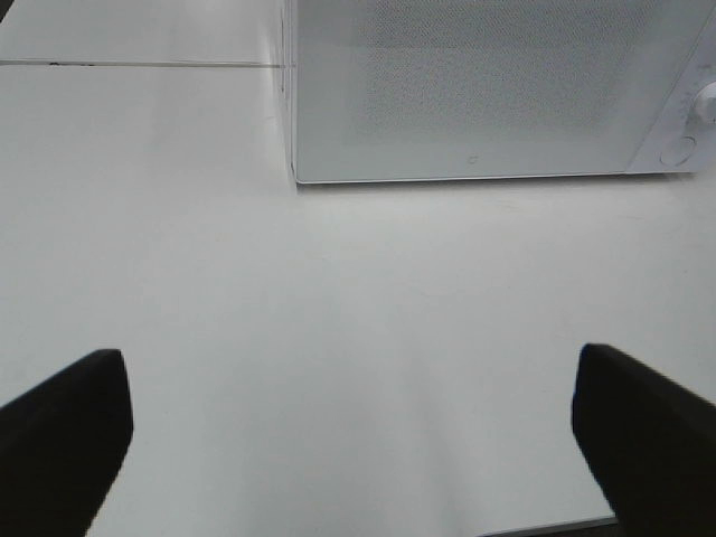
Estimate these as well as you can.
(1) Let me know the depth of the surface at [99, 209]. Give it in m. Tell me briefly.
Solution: Close to 0.513 m.
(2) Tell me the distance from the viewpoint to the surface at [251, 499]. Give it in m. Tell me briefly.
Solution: Around 0.351 m.
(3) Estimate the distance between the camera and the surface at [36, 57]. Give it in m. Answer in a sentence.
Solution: Its depth is about 0.678 m.
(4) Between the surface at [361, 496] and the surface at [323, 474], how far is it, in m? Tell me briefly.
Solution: 0.028 m or so.
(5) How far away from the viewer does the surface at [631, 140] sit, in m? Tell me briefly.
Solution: Estimated at 0.549 m.
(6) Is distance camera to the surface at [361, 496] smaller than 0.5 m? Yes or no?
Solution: Yes.
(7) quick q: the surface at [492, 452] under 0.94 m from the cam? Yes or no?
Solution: Yes.
